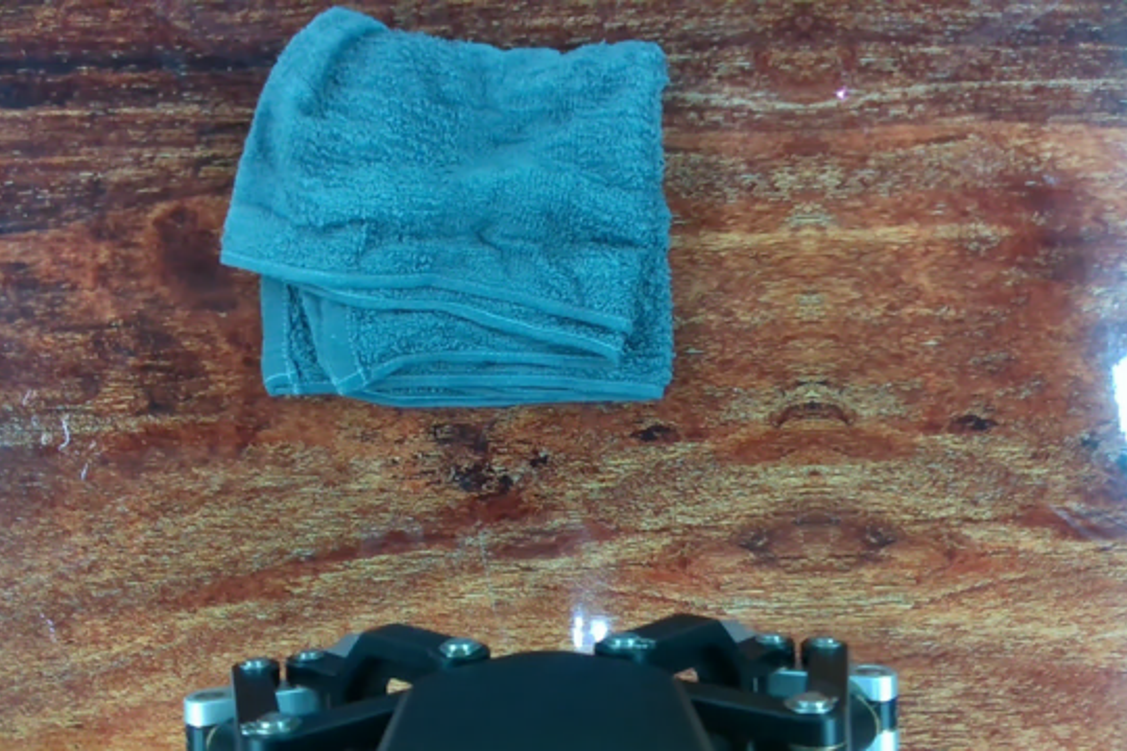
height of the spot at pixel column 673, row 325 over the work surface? 0 mm
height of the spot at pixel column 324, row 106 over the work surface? 40 mm
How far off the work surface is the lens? 442 mm
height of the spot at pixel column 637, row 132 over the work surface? 36 mm
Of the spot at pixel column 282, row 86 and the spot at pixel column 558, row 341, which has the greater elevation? The spot at pixel column 282, row 86
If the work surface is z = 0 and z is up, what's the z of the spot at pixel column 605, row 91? 29 mm
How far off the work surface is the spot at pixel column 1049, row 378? 0 mm
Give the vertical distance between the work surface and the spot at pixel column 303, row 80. 48 mm
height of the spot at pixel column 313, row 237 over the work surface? 25 mm
